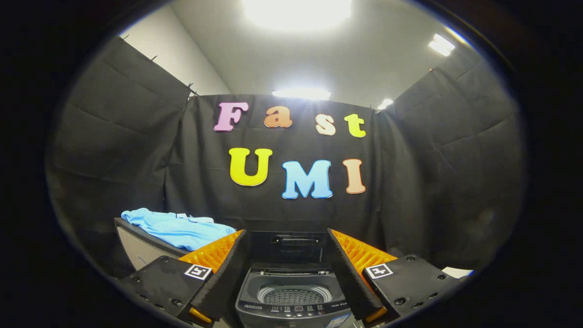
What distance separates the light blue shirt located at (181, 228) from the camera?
35.6 cm
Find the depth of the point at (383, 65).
186.3 cm
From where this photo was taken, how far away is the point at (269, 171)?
112.0 cm
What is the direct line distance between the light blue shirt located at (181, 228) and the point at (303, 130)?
110.4 cm
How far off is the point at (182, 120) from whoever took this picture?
107.0 cm
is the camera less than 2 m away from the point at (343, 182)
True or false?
True
